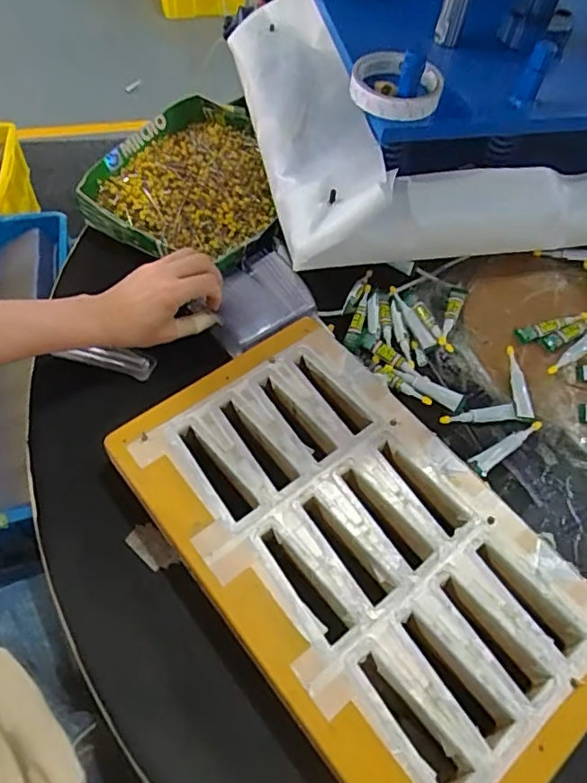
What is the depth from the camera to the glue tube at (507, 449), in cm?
52.1
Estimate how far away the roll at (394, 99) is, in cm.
53.7
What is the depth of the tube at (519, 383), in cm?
55.6
